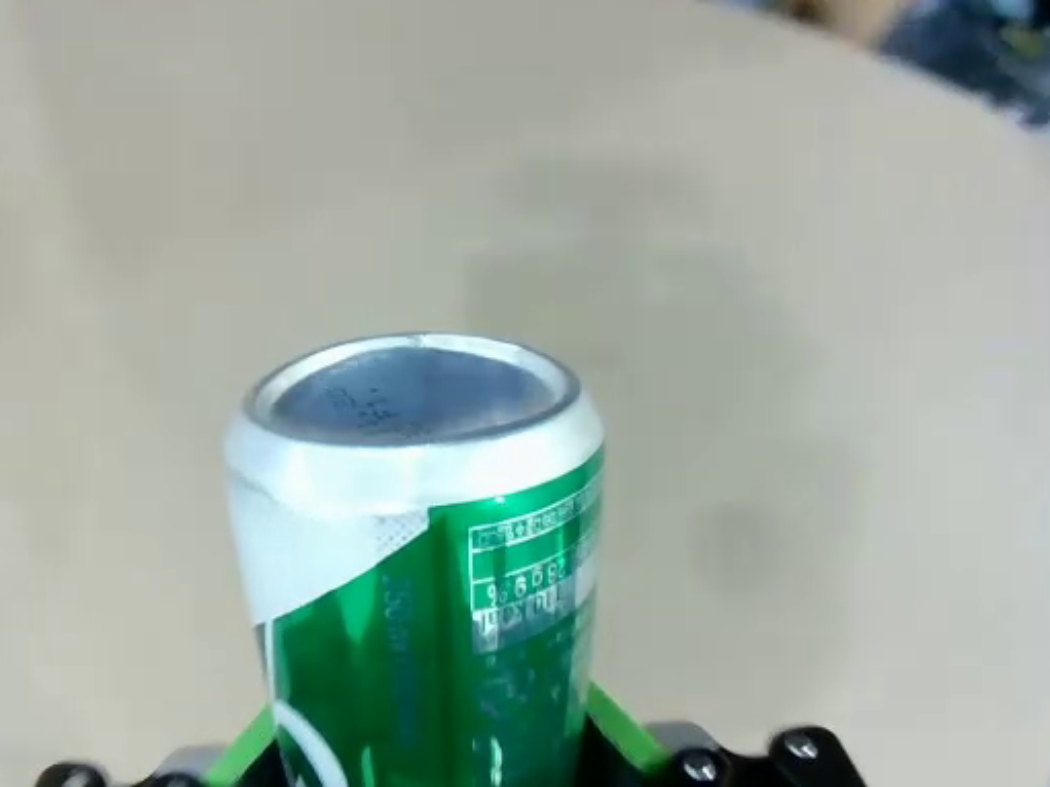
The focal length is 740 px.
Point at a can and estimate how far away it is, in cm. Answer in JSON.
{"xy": [418, 471], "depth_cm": 7.6}
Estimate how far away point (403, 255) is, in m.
0.32
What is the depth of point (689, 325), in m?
0.32
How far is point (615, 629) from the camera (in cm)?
35.2
